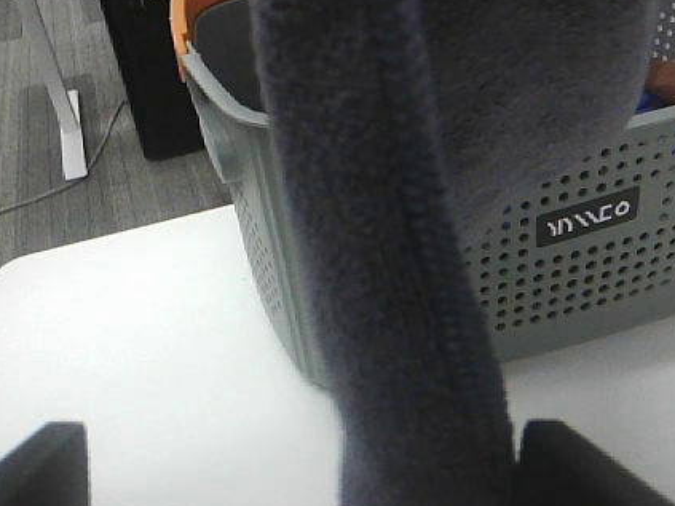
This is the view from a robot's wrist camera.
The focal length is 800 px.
> Check: the basket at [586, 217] lies to the left of the end effector? Yes or no?
no
> How far is it, along the gripper's heading, from the fingertips to the basket? Use cm. Just the number.
31.2
